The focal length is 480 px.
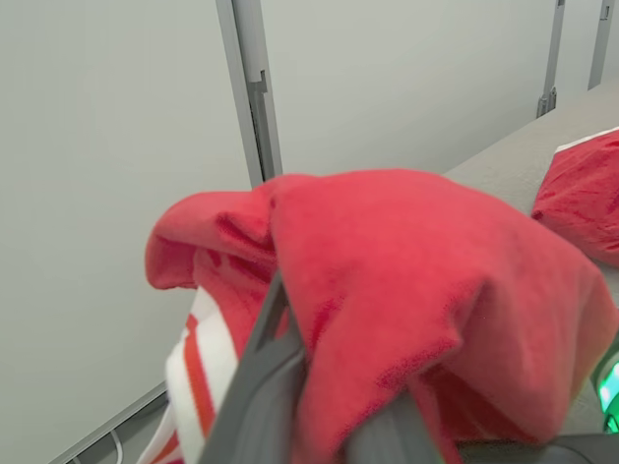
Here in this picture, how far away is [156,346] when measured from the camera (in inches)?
30.34

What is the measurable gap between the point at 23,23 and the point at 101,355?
44.4 cm

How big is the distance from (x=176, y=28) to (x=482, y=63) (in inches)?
32.83

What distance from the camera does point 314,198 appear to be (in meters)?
0.10

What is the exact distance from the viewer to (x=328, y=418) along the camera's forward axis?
0.07m

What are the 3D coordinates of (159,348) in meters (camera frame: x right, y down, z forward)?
(-0.238, 0.187, 0.777)

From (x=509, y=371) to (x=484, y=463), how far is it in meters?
0.04

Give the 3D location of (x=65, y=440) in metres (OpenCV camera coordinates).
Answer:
(-0.355, 0.306, 0.703)

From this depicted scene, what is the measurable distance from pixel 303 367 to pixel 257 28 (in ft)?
2.44

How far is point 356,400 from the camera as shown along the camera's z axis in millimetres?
68

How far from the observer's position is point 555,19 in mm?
1398

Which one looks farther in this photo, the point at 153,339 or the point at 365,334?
the point at 153,339

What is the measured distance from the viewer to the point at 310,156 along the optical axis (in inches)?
35.35

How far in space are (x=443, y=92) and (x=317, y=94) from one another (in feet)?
1.33

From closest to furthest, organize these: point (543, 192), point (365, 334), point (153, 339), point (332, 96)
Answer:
point (365, 334) → point (543, 192) → point (153, 339) → point (332, 96)

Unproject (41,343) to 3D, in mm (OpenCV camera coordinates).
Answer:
(-350, 147, 637)

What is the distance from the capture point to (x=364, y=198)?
9.2 cm

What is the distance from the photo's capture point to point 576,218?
446 mm

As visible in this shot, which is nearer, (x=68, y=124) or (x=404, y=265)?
(x=404, y=265)

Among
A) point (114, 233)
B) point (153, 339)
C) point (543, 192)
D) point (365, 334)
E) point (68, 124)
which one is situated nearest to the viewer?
point (365, 334)

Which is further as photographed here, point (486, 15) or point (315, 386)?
point (486, 15)

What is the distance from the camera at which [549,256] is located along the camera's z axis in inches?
4.53

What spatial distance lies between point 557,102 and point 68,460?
1.65 metres
